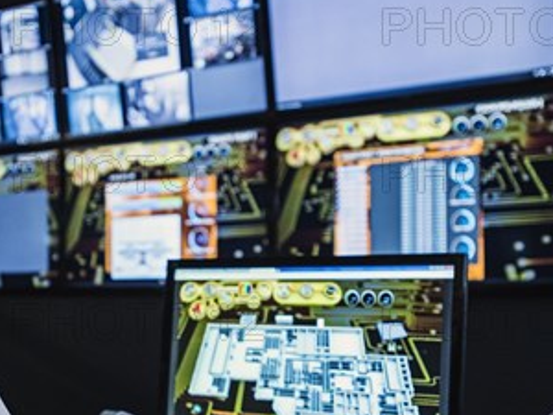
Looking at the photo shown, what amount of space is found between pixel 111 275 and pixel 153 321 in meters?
0.20

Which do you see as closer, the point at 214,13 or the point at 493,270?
the point at 493,270

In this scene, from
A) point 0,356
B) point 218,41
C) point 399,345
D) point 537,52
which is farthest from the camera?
point 0,356

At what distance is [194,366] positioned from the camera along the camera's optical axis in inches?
71.8

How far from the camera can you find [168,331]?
1.87 meters

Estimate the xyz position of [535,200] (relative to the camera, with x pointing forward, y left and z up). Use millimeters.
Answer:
(2419, -602, 15)

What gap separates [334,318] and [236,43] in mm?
1389

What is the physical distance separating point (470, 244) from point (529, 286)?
17 cm

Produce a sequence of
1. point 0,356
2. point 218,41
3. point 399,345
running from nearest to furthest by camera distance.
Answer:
point 399,345
point 218,41
point 0,356

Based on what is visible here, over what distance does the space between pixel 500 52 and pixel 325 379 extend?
1148 mm

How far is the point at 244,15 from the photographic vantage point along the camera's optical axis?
2.87 m

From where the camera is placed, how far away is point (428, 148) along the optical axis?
8.41 ft

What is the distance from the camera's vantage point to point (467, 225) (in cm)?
250

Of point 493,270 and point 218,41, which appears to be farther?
point 218,41

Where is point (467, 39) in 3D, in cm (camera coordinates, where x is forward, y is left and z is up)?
(255, -46, 41)

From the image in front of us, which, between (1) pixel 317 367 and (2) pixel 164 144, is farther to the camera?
(2) pixel 164 144

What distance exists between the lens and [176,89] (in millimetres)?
3029

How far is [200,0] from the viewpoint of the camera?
2.98 metres

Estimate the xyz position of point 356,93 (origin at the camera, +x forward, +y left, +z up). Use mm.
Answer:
(2690, -207, 297)

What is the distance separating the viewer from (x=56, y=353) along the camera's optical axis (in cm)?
337

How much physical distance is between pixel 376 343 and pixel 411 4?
1.24 meters

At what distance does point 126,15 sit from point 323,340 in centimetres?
174

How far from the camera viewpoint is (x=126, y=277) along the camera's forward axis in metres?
3.09
